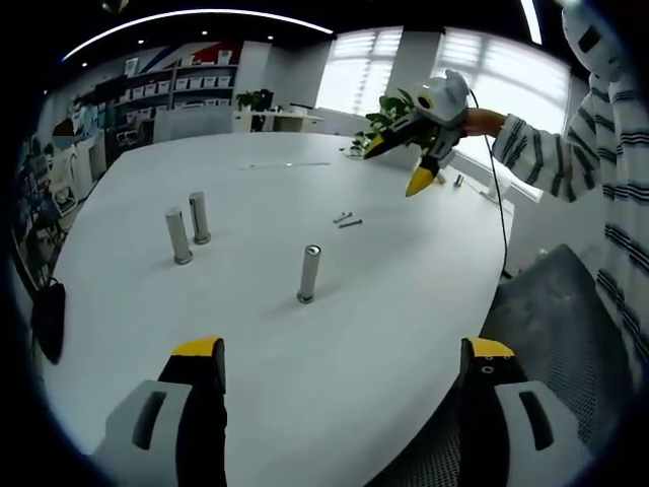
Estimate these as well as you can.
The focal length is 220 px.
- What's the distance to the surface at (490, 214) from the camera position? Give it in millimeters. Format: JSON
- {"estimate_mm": 749}
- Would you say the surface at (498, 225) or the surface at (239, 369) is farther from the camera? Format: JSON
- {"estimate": "surface at (498, 225)"}
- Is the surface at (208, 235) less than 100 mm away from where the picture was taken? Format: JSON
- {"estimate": false}
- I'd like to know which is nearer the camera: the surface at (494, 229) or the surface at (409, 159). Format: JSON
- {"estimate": "surface at (494, 229)"}
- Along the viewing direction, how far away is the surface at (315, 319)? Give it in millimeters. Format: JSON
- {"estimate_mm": 201}
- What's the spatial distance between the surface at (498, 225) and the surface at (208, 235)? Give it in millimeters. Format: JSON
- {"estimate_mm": 884}
